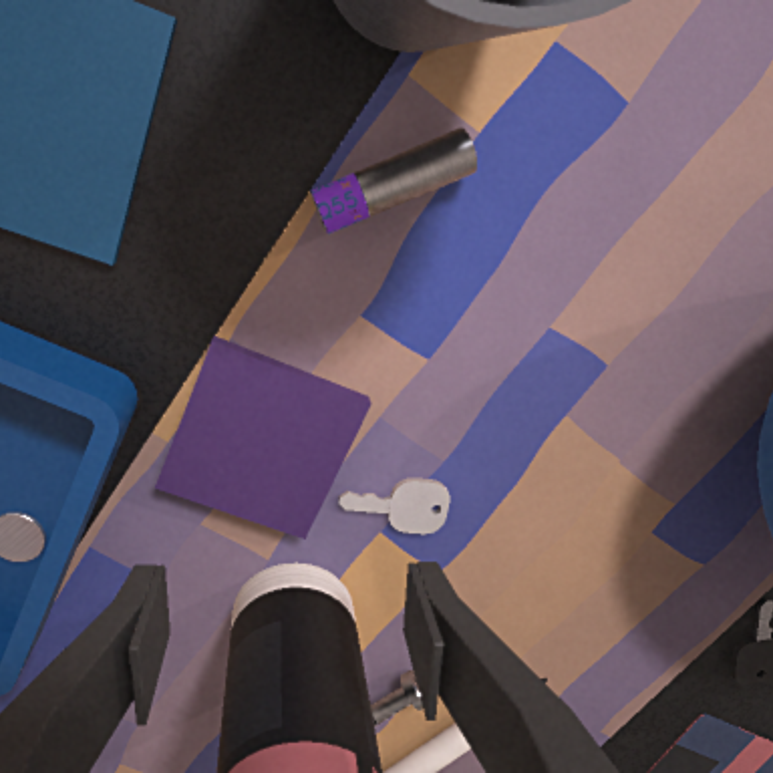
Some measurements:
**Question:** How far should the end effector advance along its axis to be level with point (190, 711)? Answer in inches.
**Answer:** Close to 2.4 in.

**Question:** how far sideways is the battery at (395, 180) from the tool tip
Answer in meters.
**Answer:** From here, 0.034 m right.

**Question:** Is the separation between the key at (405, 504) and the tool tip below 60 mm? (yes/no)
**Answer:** No

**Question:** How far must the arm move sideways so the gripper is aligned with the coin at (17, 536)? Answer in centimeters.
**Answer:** Around 10.2 cm left.

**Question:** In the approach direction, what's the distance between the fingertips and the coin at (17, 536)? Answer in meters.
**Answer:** 0.052 m or so.

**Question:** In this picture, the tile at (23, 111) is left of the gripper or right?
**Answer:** Left, that's it.

